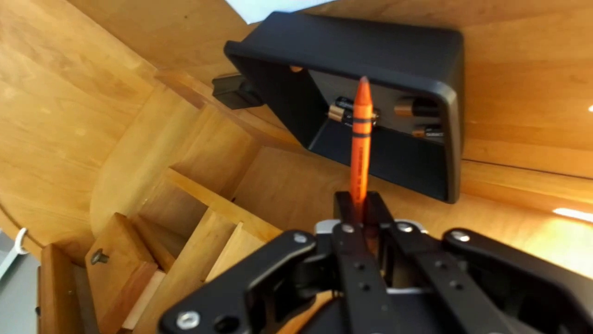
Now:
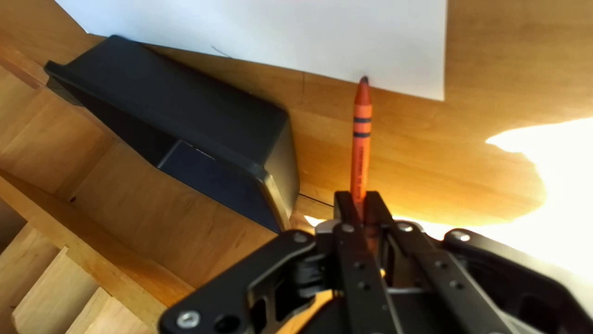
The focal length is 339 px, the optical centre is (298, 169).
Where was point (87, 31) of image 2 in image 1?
[248, 22]
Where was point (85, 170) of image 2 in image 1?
[241, 173]
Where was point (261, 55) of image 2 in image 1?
out of view
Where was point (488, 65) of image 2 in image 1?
out of view
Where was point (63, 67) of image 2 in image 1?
[240, 43]
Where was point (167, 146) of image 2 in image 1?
[316, 127]
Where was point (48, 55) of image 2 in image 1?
[212, 69]
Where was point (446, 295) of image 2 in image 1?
on the gripper
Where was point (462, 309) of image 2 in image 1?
on the gripper
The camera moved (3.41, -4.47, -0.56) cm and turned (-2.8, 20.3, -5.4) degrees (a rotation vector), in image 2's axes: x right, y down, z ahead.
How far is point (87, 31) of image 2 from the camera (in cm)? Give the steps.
In image 1: (248, 22)
Lens distortion: small
With the camera's turn undone = (248, 22) rotated by (2.8, -20.3, 5.4) degrees = (128, -28)
Parallax in y = -28 − 31 = -59 px
Pixels from centre = -28 − 169 = -197 px
Depth = (focal length × move down − pixels from centre × move ahead) / parallax = (339 × (-4.47) − (-197) × (-0.56)) / (-59) = (-1515.33 − 110.32) / (-59) = -1625.65 / (-59) = 27.6 cm
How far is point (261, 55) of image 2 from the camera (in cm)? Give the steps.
In image 1: out of view, so can't triangulate
Estimated depth ≈ 17.7 cm
